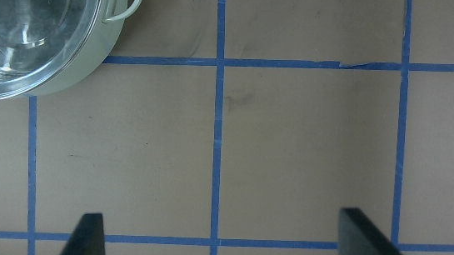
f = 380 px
need to line up on the lid near (22, 10), how much each way
Answer in cm. 18.0 cm left, 10.2 cm up
gripper pushed 20 cm where it points... still short of the lid near (22, 10)? Yes
